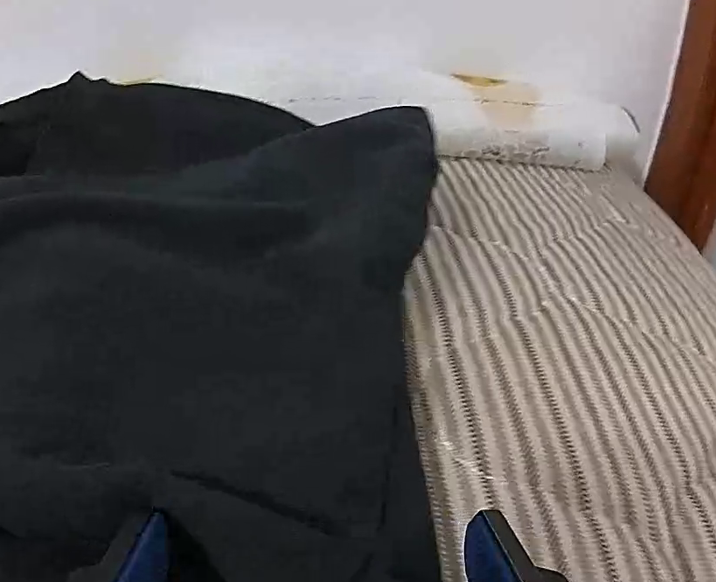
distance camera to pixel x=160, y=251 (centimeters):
19
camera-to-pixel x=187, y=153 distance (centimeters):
31
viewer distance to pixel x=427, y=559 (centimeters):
13
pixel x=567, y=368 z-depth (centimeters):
21
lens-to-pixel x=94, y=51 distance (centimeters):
34
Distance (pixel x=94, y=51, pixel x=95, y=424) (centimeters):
32
